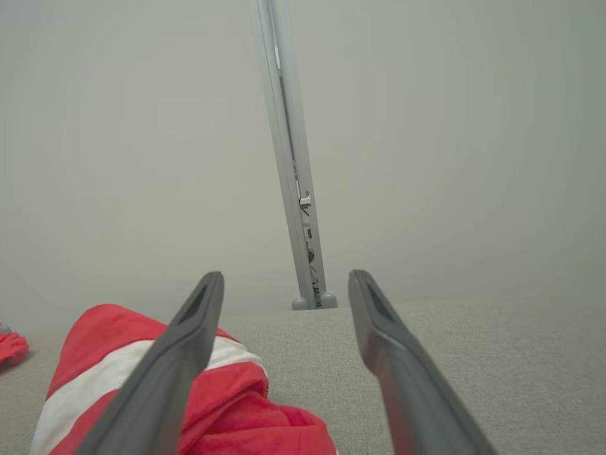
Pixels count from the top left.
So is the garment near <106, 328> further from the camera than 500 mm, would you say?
no
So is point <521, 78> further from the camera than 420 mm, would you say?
yes
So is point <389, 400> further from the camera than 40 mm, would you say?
yes
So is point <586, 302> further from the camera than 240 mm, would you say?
yes
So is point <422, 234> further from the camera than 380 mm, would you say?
yes
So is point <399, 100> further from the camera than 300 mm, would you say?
yes
